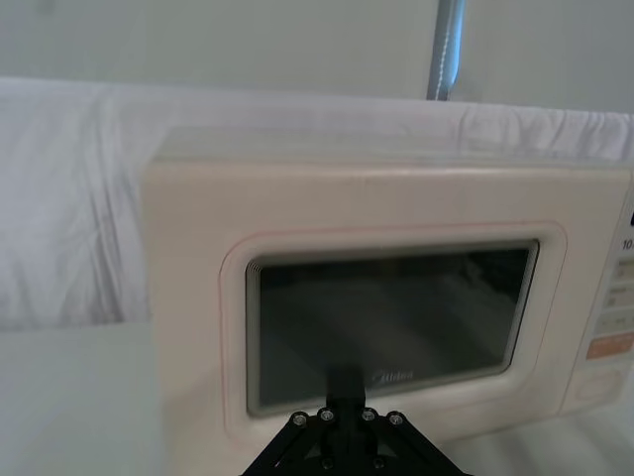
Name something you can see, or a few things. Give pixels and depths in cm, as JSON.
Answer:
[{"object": "door", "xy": [391, 318], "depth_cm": 28.8}]

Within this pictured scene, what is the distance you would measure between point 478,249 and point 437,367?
0.104 metres

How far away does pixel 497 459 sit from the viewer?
0.340 metres

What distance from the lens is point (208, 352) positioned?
24.0cm

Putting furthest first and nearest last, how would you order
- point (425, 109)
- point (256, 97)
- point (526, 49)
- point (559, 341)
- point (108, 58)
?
point (526, 49)
point (108, 58)
point (425, 109)
point (256, 97)
point (559, 341)

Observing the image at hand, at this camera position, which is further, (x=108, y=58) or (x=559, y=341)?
(x=108, y=58)

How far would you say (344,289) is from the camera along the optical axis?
0.869 feet

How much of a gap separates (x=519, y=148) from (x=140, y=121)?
0.607 metres

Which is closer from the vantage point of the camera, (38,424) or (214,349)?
(214,349)

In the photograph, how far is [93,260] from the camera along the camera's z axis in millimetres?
557

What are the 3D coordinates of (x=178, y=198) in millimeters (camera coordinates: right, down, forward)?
(-74, -21, 204)

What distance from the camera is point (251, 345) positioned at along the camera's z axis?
0.254 meters

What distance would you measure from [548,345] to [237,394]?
0.267 m

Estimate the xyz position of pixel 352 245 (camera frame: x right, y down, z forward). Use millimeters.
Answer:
(20, 4, 247)

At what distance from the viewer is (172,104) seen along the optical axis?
0.524m

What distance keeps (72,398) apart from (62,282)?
228 mm

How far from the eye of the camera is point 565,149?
2.328ft

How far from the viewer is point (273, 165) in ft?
0.725
